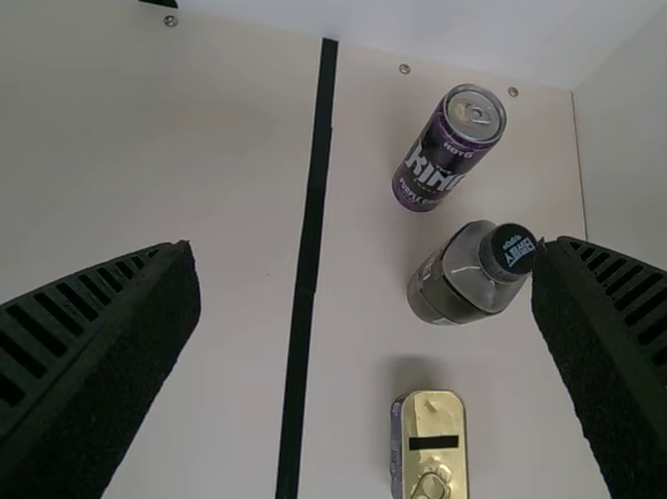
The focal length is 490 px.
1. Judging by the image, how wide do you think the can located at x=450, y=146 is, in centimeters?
5.3
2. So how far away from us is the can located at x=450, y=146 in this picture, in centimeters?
39.6
